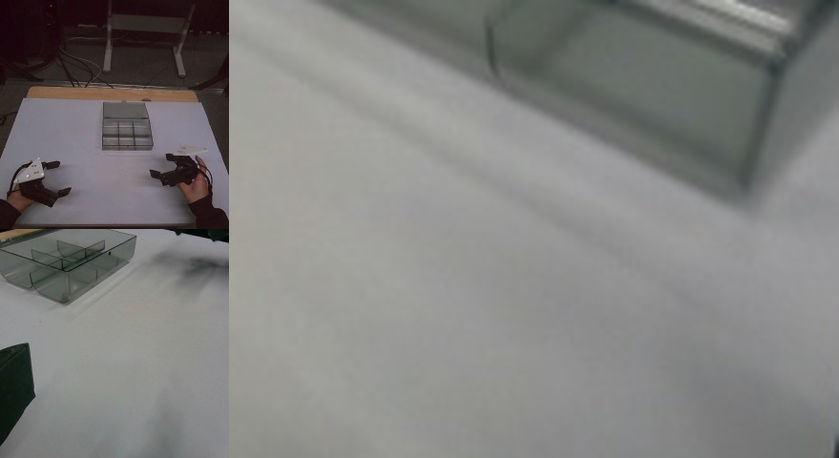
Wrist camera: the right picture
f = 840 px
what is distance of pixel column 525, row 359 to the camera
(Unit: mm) 169 mm
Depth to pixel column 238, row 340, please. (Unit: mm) 171 mm
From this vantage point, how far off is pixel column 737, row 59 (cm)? 15.2 cm
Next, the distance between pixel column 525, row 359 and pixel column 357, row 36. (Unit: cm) 10.7 cm
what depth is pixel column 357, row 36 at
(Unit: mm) 225 mm
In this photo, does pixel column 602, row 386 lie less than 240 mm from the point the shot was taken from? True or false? True
